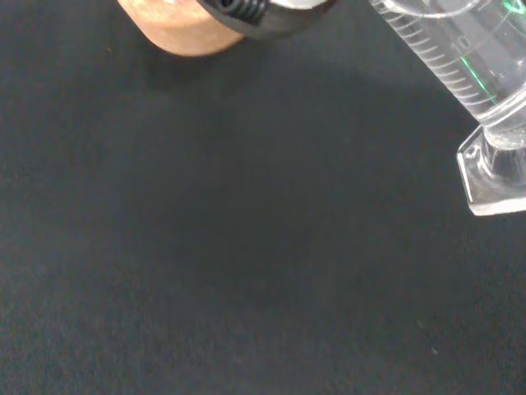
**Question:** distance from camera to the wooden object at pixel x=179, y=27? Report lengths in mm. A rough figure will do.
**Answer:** I'd estimate 250 millimeters.

